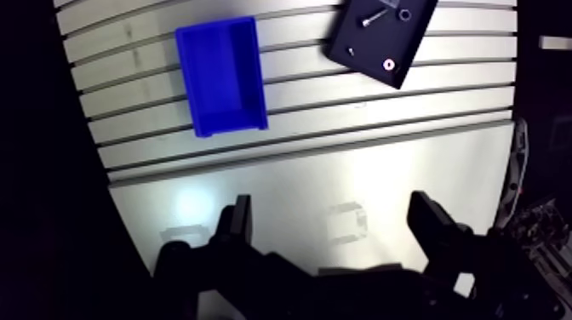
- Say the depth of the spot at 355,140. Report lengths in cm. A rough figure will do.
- 54 cm.
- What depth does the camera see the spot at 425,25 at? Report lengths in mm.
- 430 mm.
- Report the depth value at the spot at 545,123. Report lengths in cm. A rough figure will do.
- 157 cm.
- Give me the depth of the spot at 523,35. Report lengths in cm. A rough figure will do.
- 132 cm.
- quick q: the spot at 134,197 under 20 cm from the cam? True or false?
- False.
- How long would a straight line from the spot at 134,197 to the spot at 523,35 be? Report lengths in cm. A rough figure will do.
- 197 cm.
